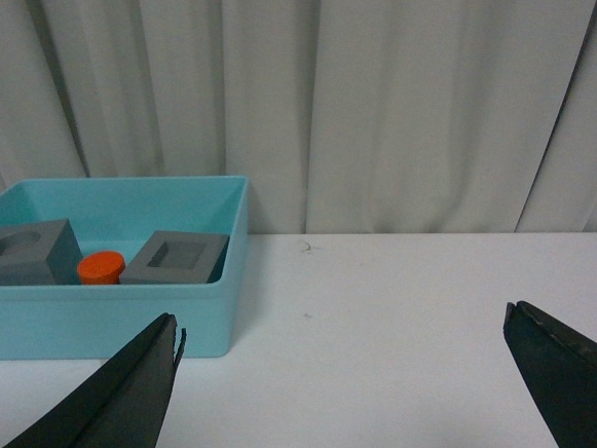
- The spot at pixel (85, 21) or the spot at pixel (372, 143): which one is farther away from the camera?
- The spot at pixel (372, 143).
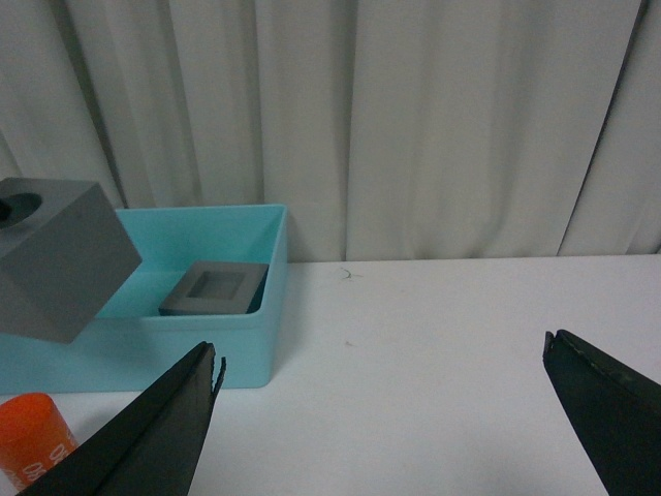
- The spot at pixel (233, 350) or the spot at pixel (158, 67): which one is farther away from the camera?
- The spot at pixel (158, 67).
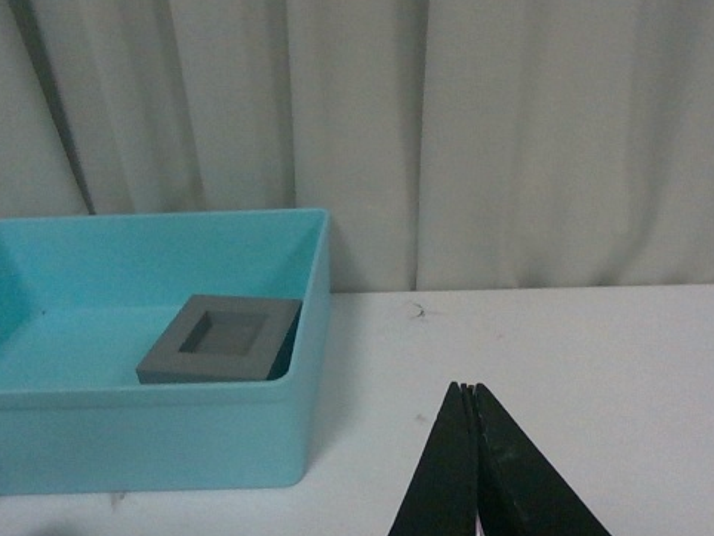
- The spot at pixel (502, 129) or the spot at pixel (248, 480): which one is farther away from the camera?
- The spot at pixel (502, 129).
